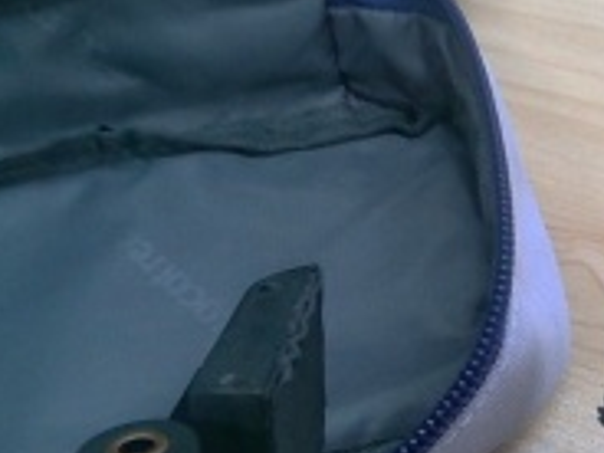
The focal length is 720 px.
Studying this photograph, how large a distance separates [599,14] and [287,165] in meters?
0.10

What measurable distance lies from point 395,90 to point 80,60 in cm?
8.0

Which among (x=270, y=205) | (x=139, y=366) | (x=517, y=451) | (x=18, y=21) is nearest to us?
(x=517, y=451)

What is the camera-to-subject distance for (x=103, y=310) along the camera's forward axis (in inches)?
6.36

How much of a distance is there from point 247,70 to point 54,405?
92mm

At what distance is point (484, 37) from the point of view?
20.5 centimetres

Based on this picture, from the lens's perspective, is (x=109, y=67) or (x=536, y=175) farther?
(x=109, y=67)

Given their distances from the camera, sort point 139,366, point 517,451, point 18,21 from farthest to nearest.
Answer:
point 18,21, point 139,366, point 517,451

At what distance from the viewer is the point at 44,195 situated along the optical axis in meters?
0.19

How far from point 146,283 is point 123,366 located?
2.0 centimetres

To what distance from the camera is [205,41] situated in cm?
18.7

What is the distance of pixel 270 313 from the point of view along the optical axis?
3.50 inches

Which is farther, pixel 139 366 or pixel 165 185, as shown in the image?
pixel 165 185

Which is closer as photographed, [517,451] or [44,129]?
[517,451]

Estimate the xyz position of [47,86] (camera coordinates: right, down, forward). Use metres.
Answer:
(-0.063, -0.035, 0.194)

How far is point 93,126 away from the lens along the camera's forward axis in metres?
0.19

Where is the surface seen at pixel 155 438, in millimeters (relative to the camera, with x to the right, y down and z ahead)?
(-14, 21, 71)

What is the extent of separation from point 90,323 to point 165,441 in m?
0.10

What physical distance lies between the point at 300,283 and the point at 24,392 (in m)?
0.08

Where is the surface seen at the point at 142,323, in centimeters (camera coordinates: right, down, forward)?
(-3.3, 2.1, 15.7)

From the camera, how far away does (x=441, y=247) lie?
0.15 meters

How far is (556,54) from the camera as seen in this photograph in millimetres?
195

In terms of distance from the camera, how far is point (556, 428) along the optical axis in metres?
0.13
